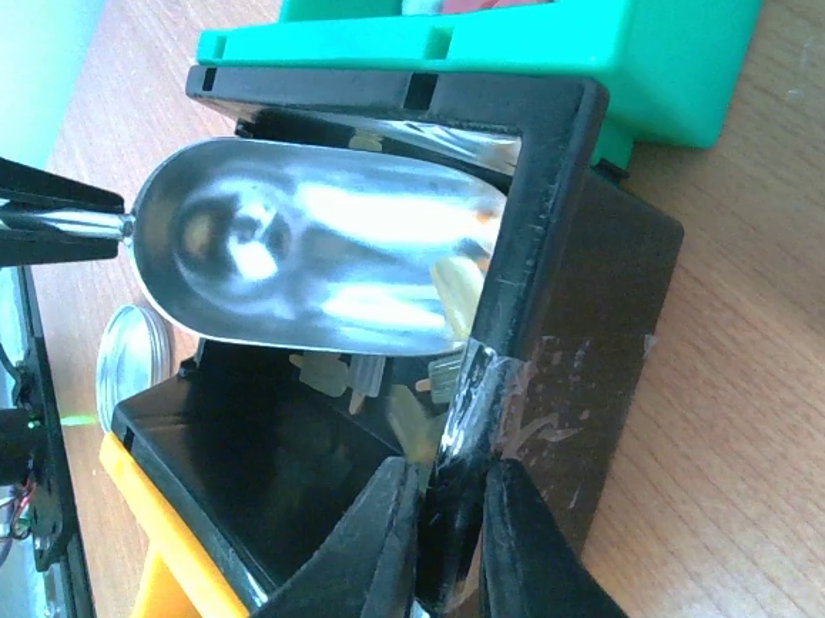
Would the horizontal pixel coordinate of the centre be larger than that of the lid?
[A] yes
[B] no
A
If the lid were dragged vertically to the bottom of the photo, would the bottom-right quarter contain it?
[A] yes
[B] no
B
